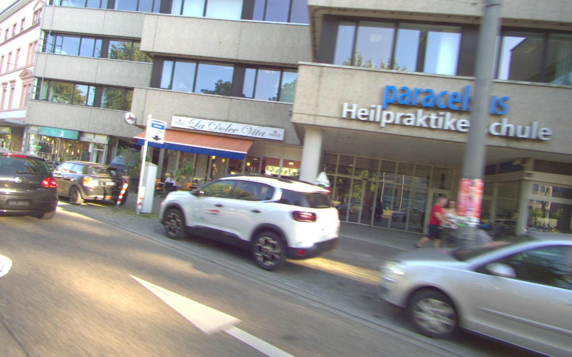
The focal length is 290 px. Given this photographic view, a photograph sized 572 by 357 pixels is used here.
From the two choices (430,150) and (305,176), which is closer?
(305,176)

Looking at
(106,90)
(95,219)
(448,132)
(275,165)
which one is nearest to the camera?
(95,219)

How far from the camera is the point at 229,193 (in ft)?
20.5

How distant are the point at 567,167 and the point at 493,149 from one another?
2.94m

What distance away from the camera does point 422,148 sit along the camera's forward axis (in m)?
11.0

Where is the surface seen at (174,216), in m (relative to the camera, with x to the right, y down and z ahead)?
(-2.63, 0.67, 6.83)

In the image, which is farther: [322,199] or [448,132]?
[448,132]

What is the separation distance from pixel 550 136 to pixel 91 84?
2930 cm

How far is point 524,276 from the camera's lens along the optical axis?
321 centimetres

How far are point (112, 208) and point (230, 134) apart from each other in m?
6.56

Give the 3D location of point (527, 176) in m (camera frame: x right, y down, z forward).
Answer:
(8.26, -0.33, 10.12)

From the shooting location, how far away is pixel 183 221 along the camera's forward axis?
6694mm

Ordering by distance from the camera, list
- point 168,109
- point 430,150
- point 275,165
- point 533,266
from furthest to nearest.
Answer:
point 275,165, point 168,109, point 430,150, point 533,266

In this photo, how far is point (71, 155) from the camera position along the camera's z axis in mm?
27590

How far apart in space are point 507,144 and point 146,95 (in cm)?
1631

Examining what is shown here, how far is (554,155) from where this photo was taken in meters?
9.35

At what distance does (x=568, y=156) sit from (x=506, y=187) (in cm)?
514

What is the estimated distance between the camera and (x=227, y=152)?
1414cm

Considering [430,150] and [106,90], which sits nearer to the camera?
[430,150]

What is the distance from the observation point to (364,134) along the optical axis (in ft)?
33.6

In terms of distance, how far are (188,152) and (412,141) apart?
10094 millimetres

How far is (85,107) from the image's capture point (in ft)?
78.9

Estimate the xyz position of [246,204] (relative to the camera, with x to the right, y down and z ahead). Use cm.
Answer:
(-80, 35, 583)
